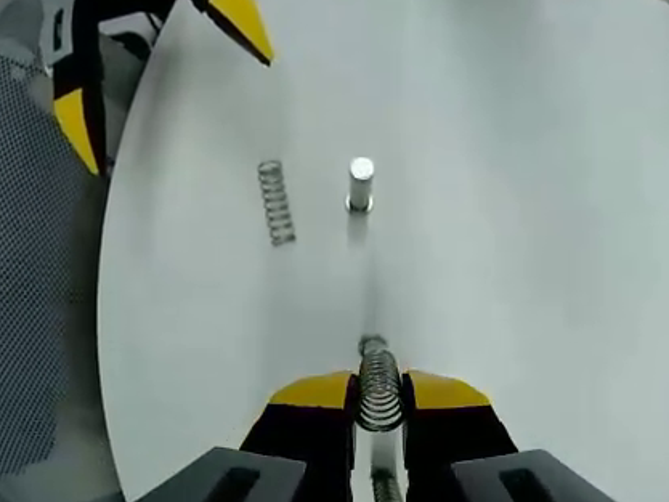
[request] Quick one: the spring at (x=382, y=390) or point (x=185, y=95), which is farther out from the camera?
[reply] point (x=185, y=95)
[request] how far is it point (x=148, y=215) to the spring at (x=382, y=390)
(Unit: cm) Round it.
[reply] 20 cm
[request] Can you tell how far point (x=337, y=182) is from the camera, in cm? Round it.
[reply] 21 cm
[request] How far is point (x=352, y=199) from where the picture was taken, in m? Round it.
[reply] 0.19 m
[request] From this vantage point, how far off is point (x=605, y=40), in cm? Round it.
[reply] 23 cm
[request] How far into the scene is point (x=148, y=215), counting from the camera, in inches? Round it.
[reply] 9 in
